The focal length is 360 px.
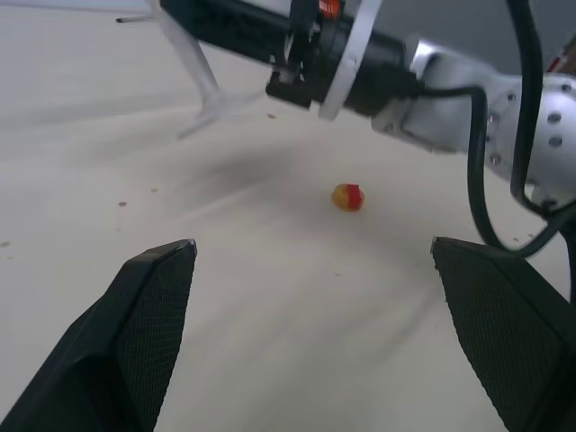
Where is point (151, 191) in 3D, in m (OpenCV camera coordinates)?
(-0.108, -0.021, 0.282)

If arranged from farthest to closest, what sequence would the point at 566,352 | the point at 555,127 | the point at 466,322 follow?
the point at 555,127
the point at 466,322
the point at 566,352

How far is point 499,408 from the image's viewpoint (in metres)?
0.072

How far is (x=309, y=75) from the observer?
203mm

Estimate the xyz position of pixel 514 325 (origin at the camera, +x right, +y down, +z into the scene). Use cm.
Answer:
(4.4, 2.1, 6.8)

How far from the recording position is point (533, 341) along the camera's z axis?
6.3 cm

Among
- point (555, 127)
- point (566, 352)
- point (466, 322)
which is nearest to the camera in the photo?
point (566, 352)

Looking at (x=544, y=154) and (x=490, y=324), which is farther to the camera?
(x=544, y=154)

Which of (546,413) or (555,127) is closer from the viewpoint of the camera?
(546,413)

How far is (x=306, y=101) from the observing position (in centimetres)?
22.0

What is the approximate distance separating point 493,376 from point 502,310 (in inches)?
0.59

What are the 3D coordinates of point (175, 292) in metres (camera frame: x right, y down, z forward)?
(-0.027, 0.018, 0.084)

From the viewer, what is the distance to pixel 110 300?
0.216 ft

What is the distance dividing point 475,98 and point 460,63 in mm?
26

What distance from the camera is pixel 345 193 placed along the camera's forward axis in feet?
1.089

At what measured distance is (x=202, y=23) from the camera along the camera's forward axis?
0.186 m

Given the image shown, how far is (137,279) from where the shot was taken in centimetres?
7.1

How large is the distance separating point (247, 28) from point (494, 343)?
0.603 feet

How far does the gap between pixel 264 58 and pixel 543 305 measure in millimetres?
181

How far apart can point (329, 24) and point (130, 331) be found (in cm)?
18.5

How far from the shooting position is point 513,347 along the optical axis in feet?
0.223

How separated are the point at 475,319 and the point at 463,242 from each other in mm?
20

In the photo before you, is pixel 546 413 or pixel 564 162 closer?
pixel 546 413
